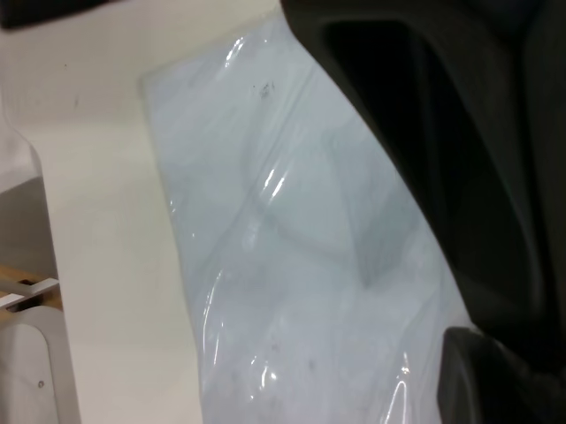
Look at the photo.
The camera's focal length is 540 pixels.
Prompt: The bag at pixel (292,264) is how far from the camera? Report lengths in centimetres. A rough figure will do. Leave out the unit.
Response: 31

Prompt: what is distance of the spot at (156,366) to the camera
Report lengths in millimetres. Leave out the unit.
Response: 314

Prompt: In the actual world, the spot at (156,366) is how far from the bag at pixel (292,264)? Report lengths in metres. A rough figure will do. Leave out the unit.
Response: 0.10

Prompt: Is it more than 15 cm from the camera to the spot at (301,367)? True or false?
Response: True

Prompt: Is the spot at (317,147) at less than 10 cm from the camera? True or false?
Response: False

